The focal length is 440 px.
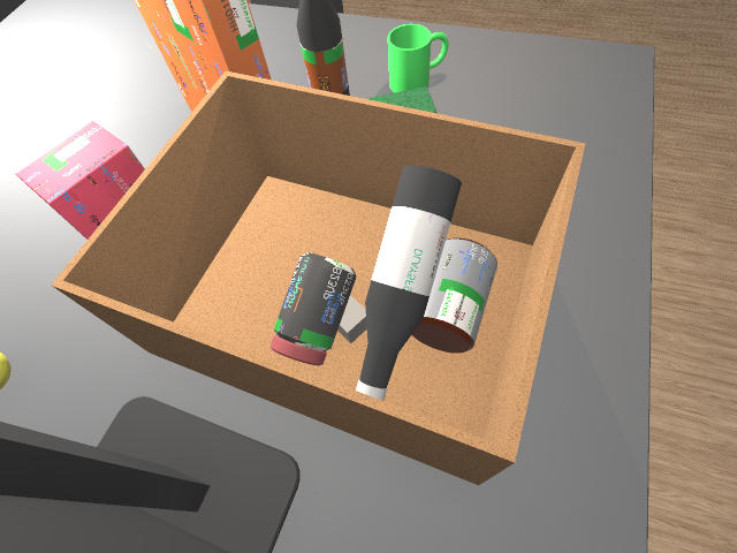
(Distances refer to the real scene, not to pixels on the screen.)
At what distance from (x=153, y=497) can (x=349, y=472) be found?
181 millimetres

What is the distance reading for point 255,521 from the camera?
0.427 m

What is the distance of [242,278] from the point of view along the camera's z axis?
1.877ft

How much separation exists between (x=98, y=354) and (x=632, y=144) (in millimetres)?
766

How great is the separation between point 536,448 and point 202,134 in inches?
19.31

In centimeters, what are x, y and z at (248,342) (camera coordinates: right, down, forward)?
(-14.3, 7.8, 52.7)

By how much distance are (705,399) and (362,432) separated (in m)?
1.231

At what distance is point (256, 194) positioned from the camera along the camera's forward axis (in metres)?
0.641

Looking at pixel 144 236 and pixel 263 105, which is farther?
pixel 263 105

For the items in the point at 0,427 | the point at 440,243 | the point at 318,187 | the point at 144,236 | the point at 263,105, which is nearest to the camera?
the point at 0,427

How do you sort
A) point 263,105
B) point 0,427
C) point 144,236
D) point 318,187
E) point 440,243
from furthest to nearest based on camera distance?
point 318,187 > point 263,105 > point 144,236 > point 440,243 > point 0,427

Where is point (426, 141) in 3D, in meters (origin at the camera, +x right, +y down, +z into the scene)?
(0.063, -0.147, 0.482)

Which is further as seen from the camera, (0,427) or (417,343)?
(417,343)

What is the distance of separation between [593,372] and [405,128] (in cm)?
33.3

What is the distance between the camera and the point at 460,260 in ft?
1.557

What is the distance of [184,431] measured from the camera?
474mm

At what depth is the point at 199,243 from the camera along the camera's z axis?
1.813ft

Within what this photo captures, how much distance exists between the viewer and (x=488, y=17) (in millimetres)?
2153

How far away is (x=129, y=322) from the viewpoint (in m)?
0.394

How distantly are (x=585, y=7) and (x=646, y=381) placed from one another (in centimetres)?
230.0

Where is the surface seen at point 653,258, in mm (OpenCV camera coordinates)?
(924, -58, 1442)

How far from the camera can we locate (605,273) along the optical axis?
539mm
